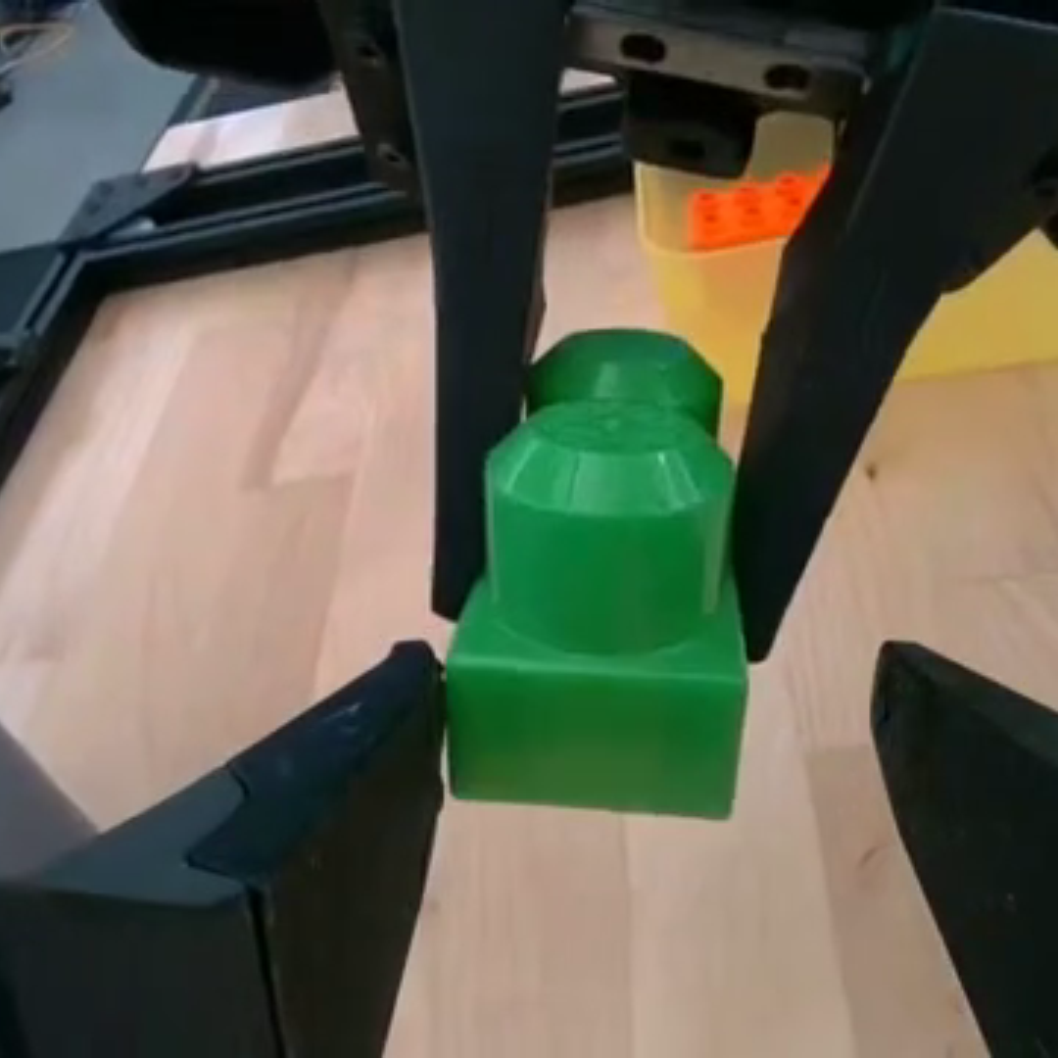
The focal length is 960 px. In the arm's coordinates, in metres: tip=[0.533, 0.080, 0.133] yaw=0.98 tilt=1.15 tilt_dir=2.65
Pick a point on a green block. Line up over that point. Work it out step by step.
Green block: pixel (595, 606)
Going straight down, the gripper lands at: (660, 705)
Error right in the image ~ -0.003 m
Error up in the image ~ -0.003 m
Image right, in the arm's axes = (cos(yaw), sin(yaw)) = (cos(0.98), sin(0.98)) = (0.557, 0.830)
Image up, in the arm's axes = (-sin(yaw), cos(yaw)) = (-0.830, 0.557)
Move = error right * image right + error up * image up = -0.003 * (0.557, 0.830) + (-0.003) * (-0.830, 0.557) = (0.001, -0.004) m
New position = tip + move = (0.533, 0.080) + (0.001, -0.004) = (0.534, 0.076) m
Distance to move = sqrt(0.001**2 + (-0.004)**2) = 0.004 m
Lined up to begin with (within 0.02 m)? 0.004 < 0.02, so yes
